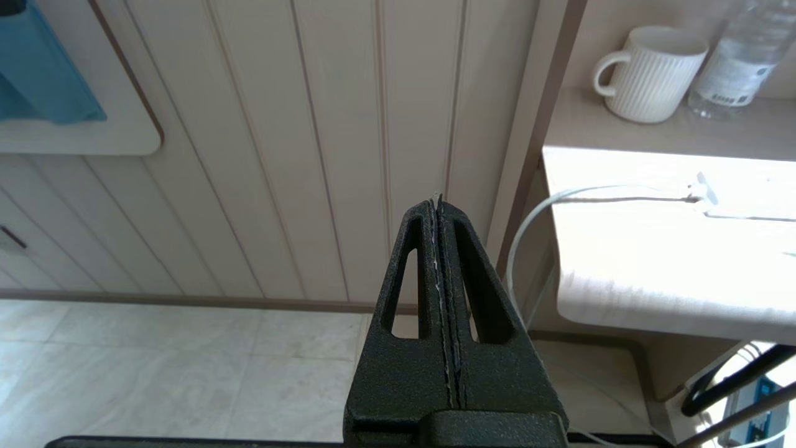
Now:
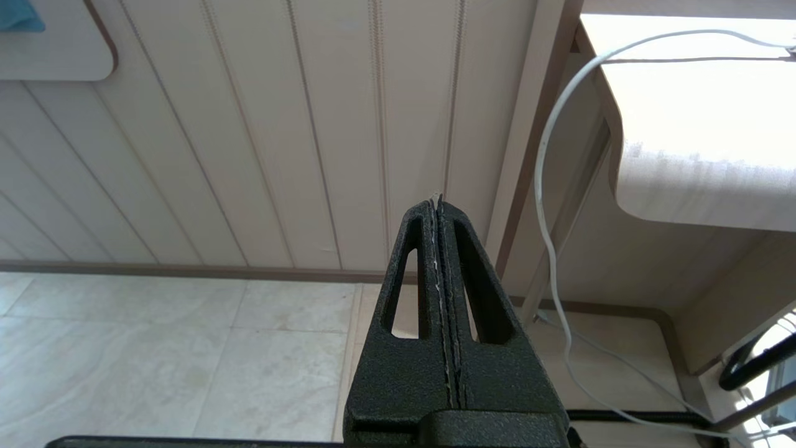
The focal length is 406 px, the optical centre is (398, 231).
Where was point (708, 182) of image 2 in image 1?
[619, 303]
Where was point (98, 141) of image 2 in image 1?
[140, 199]
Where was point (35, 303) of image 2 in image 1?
[74, 329]
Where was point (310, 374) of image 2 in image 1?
[321, 399]
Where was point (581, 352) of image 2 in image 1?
[562, 379]
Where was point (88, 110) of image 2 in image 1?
[134, 175]
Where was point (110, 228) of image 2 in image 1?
[143, 266]
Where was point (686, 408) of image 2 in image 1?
[652, 431]
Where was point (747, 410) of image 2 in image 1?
[705, 433]
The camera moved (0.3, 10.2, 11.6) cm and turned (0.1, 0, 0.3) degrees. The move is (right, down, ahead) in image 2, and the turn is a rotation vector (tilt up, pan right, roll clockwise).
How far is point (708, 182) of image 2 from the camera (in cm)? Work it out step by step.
Match in image 1: (619, 303)
Lens distortion: small
Without the rotation = (619, 303) rotated by (-0.1, 0, -0.3) degrees = (619, 303)
Parallax in y = 303 - 182 = 121 px
Pixels from centre = 303 - 231 = 72 px
Depth = (focal length × move down - pixels from centre × move ahead) / parallax = (406 × 10.2 - 72 × 11.6) / 121 = (4141.2 - 835.2) / 121 = 3306 / 121 = 27.3 cm
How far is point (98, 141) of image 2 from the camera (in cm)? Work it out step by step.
Match in image 1: (140, 199)
Lens distortion: small
Without the rotation = (140, 199) rotated by (-0.1, 0, -0.3) degrees = (140, 201)
Parallax in y = 201 - 141 = 60 px
Pixels from centre = 201 - 231 = -30 px
Depth = (focal length × move down - pixels from centre × move ahead) / parallax = (406 × 10.2 - (-30) × 11.6) / 60 = (4141.2 - (-348)) / 60 = 4489.2 / 60 = 74.8 cm
